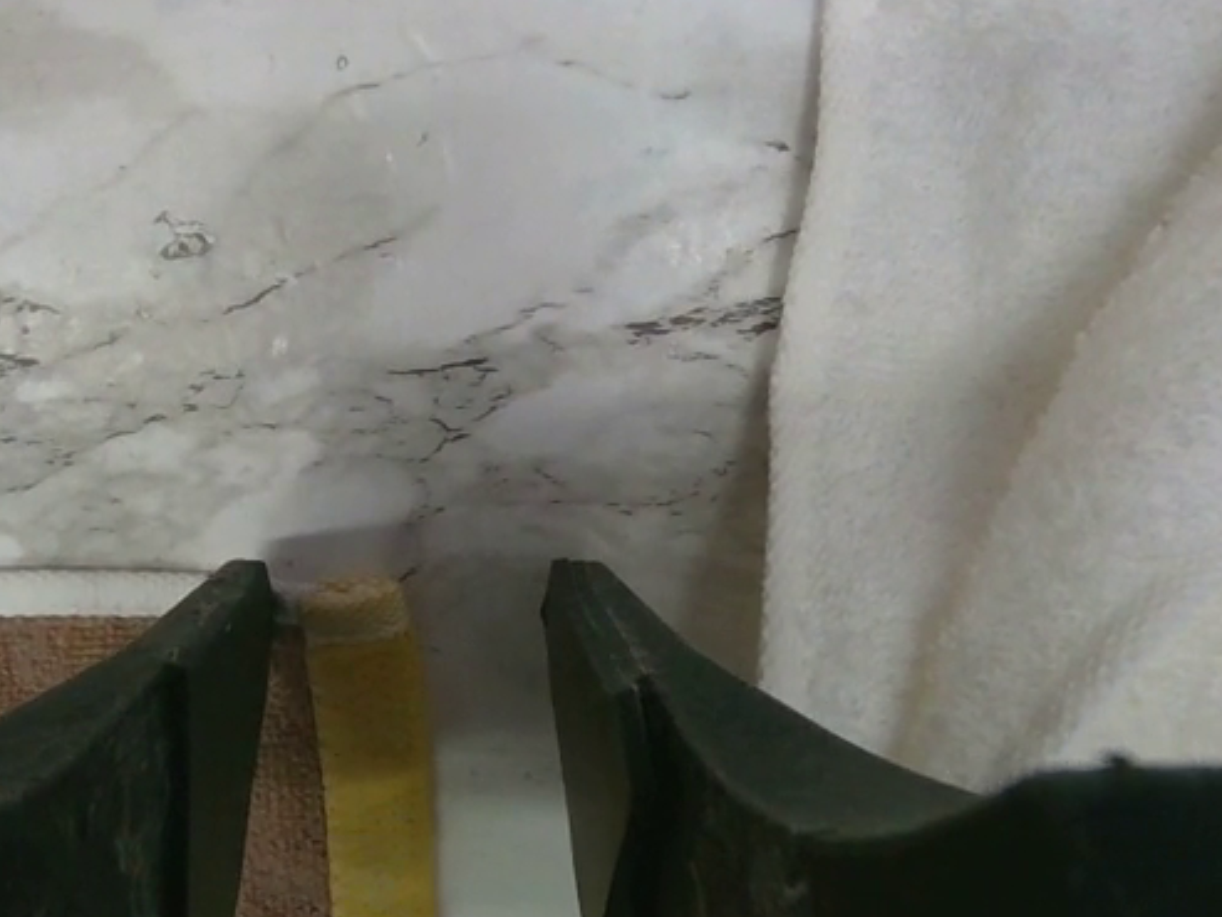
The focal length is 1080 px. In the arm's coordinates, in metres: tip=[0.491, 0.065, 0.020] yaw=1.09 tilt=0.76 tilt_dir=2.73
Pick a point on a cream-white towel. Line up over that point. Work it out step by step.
Cream-white towel: at (1138, 296)
Going straight down, the gripper lands at: (415, 576)
Gap right in the image ≈ 0.089 m
Gap up in the image ≈ 0.039 m
Image right, in the arm's axes = (cos(yaw), sin(yaw)) = (cos(1.09), sin(1.09)) = (0.462, 0.887)
Image up, in the arm's axes = (-sin(yaw), cos(yaw)) = (-0.887, 0.462)
Move = gap right × image right + gap up × image up = 0.089 × (0.462, 0.887) + 0.039 × (-0.887, 0.462) = (0.007, 0.097) m
Goal = tip + move = (0.491, 0.065) + (0.007, 0.097) = (0.498, 0.162) m
Length of the move = √(0.007² + 0.097²) = 0.097 m
Lined up before moving (within 0.02 m)? 0.097 ≥ 0.02, so no
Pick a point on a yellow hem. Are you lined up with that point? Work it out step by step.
Yellow hem: at (375, 791)
Going straight down, the gripper lands at: (415, 576)
Gap right in the image ≈ -0.007 m
Gap up in the image ≈ -0.032 m
Image right, in the arm's axes = (cos(yaw), sin(yaw)) = (cos(1.09), sin(1.09)) = (0.462, 0.887)
Image up, in the arm's axes = (-sin(yaw), cos(yaw)) = (-0.887, 0.462)
Move = gap right × image right + gap up × image up = -0.007 × (0.462, 0.887) + (-0.032) × (-0.887, 0.462) = (0.025, -0.021) m
Goal = tip + move = (0.491, 0.065) + (0.025, -0.021) = (0.516, 0.044) m
Length of the move = √(0.025² + (-0.021)²) = 0.033 m
Lined up (within 0.02 m)? 0.033 ≥ 0.02, so no
